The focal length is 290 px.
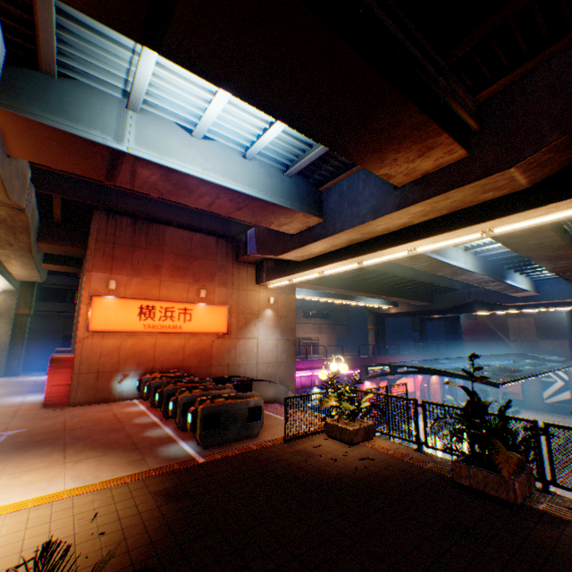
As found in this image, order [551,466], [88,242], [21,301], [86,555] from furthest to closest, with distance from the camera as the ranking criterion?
[21,301], [88,242], [551,466], [86,555]

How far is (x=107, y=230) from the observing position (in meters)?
13.8

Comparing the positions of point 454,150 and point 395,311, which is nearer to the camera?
point 454,150

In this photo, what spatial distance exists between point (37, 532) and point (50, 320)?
34804mm

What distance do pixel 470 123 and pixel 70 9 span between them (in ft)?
29.6

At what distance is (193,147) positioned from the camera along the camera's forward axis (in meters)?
8.72

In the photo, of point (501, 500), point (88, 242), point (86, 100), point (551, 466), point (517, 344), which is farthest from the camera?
point (517, 344)

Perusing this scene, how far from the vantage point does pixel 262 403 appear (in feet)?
28.6

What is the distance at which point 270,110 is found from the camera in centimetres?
612

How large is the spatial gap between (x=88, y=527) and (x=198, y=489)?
1.76m

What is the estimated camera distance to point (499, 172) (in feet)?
22.6

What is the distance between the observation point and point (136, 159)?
7.84 m

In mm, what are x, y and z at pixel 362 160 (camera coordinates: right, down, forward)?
(2092, -3437, 7828)

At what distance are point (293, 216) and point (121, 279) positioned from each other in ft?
29.4

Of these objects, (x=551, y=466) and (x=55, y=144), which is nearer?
(x=551, y=466)

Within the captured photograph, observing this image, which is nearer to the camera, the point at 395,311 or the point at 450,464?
the point at 450,464

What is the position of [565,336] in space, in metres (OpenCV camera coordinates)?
(35.19, 6.36, 36.03)

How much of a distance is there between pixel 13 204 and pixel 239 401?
10.0 m

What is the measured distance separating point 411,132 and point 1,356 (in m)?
28.3

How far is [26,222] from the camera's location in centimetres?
1193

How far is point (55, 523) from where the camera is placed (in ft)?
14.6

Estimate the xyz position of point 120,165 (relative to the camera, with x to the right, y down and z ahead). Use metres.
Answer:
(-4.71, -3.42, 8.13)

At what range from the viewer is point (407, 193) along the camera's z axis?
8.80 m
